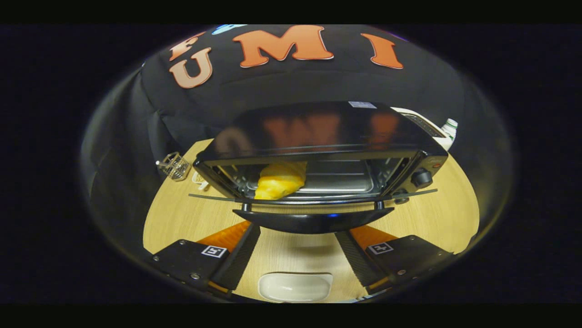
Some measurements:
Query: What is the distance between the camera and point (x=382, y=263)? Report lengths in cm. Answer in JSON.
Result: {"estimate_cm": 5.7}
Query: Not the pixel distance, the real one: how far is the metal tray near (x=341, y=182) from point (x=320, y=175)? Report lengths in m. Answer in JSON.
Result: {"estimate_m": 0.047}
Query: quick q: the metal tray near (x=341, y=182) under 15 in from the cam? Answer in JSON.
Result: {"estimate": true}
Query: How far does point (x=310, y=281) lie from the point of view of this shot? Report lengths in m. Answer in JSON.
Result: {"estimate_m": 0.199}
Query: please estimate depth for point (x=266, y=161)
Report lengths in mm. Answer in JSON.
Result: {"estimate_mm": 178}
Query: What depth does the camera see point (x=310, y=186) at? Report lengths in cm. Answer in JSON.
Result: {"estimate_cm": 29.4}
